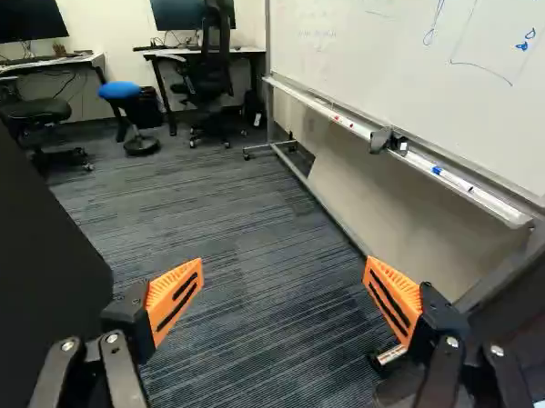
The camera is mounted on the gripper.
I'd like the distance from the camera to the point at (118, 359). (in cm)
9.2 cm from the camera.
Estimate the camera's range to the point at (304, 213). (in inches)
59.3 in.
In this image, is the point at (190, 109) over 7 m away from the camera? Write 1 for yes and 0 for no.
0
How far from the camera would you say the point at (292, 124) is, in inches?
The camera is 88.4 in from the point at (292, 124).
